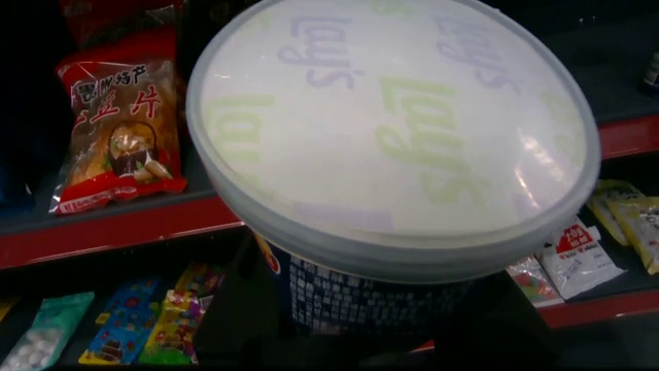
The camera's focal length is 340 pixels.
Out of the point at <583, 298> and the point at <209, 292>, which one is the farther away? I think the point at <209, 292>.
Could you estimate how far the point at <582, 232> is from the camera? Its depth is about 0.689 m.
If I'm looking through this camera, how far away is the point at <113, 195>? I'd say 0.419 m.
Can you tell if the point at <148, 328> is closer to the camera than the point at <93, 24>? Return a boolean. False
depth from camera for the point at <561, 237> Maybe 0.686 m.
